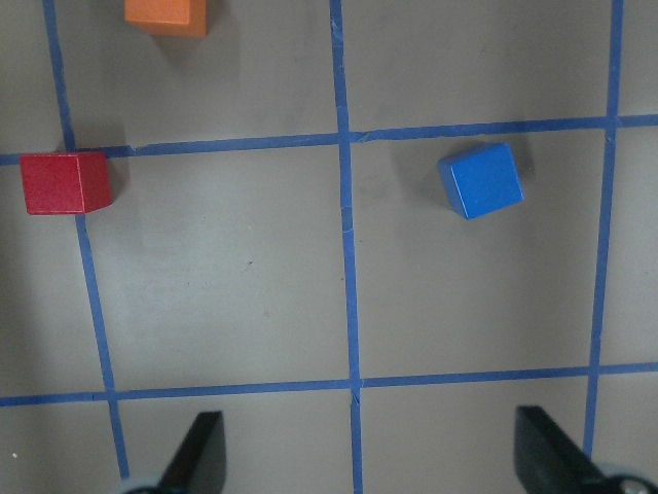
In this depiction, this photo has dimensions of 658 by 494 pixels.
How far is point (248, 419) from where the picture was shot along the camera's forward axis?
0.486 metres

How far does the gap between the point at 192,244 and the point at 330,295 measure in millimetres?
139

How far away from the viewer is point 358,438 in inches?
19.32

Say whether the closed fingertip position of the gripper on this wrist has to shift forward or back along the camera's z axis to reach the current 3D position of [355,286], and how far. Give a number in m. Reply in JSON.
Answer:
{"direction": "forward", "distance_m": 0.295}

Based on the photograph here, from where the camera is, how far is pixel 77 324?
463 mm

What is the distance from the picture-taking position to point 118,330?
1.525 ft

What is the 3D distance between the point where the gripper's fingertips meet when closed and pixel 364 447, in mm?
366

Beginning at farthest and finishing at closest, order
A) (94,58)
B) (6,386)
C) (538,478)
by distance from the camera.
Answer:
(6,386)
(94,58)
(538,478)

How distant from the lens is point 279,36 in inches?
15.98

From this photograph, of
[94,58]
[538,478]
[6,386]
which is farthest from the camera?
[6,386]

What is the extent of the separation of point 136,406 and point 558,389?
1.406 ft

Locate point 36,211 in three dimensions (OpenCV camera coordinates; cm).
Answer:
(-24.5, -2.7, 38.9)

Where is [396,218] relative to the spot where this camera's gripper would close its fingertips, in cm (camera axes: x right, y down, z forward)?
(4.6, -8.3, 28.1)

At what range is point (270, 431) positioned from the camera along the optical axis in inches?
19.25

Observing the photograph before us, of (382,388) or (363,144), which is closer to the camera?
(363,144)

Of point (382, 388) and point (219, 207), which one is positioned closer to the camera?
point (219, 207)

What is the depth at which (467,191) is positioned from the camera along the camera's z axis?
1.262 ft

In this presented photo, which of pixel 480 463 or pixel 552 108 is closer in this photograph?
pixel 552 108

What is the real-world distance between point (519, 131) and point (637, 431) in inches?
13.29

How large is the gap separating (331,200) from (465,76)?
159 millimetres

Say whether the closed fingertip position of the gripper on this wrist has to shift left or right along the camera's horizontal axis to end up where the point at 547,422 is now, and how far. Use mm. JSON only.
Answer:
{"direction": "right", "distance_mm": 48}

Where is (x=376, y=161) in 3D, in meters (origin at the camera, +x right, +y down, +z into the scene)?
(0.037, -0.075, 0.429)

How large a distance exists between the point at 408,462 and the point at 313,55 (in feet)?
1.353

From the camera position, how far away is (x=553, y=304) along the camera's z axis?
0.459m

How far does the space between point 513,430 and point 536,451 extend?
15.94 inches

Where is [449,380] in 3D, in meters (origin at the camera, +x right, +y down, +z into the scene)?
(0.115, 0.137, 0.477)

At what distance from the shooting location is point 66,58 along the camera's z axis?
16.14 inches
